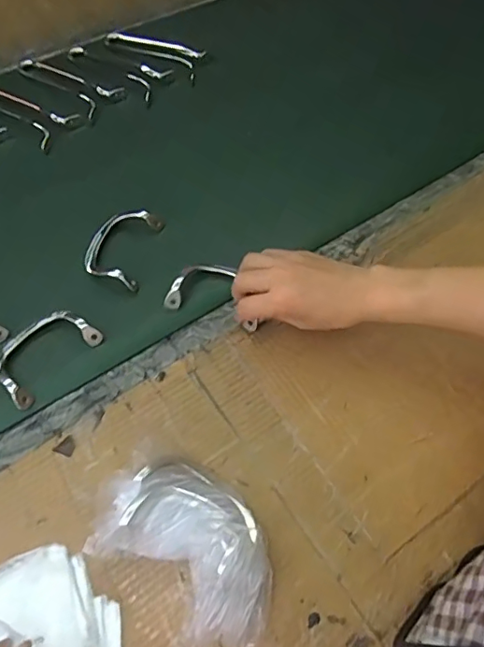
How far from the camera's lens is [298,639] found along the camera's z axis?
0.42 m

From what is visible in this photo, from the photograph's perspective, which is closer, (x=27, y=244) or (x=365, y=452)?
(x=365, y=452)

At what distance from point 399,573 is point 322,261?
0.28 meters

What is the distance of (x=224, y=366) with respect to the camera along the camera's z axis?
0.53 m

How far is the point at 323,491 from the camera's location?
0.48 meters

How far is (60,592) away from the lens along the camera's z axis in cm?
42.5

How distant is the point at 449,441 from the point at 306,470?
0.14 m

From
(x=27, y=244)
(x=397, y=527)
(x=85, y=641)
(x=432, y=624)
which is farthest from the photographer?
(x=27, y=244)

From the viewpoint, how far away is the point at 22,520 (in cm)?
46.2

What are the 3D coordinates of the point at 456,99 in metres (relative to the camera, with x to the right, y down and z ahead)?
(0.489, -0.510, 1.144)

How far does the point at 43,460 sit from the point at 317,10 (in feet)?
3.42

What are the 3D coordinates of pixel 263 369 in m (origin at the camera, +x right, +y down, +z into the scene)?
(0.023, 0.046, 0.531)

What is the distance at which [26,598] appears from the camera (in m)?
0.41

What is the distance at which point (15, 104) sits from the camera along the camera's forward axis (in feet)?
2.28

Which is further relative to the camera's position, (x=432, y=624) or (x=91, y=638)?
(x=91, y=638)

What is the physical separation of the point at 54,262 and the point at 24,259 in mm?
35

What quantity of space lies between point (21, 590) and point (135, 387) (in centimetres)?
18.3

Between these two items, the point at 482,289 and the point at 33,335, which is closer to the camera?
the point at 482,289

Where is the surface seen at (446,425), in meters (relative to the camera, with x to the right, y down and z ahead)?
(0.198, 0.099, 0.511)

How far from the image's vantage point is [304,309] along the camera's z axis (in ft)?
1.59

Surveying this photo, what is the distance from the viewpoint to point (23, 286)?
65.8 centimetres

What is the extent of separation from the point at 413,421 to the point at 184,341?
0.789 ft

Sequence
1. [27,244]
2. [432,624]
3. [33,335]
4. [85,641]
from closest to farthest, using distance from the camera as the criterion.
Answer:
1. [432,624]
2. [85,641]
3. [33,335]
4. [27,244]
